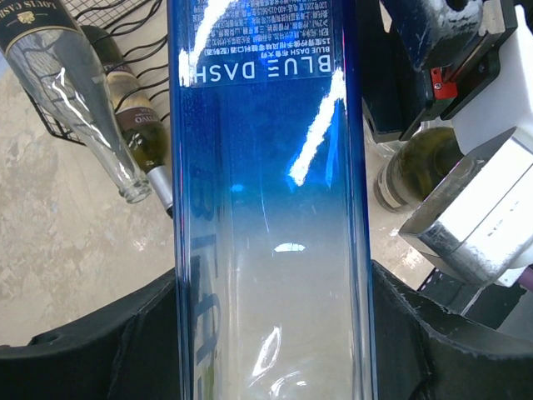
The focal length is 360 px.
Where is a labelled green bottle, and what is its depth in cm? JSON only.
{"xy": [425, 160], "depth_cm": 30.3}
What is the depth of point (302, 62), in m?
0.12
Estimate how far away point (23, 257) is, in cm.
54.0
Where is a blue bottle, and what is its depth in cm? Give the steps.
Location: (273, 257)
Endpoints: (177, 203), (365, 195)
Size in pixels = sqrt((365 - 177)^2 + (203 - 195)^2) = 188 px
True size: about 6.1 cm
Distance = focal length * true size / size in pixels = 360 * 6.1 / 188 = 11.7 cm
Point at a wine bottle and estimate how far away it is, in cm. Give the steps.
Location: (35, 31)
Endpoints: (43, 108), (102, 72)
Size in pixels = sqrt((102 - 43)^2 + (108 - 72)^2) = 69 px
True size: about 7.2 cm
Distance = focal length * true size / size in pixels = 360 * 7.2 / 69 = 37.6 cm
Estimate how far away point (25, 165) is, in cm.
54.8
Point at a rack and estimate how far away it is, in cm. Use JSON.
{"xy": [133, 18], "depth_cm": 54.6}
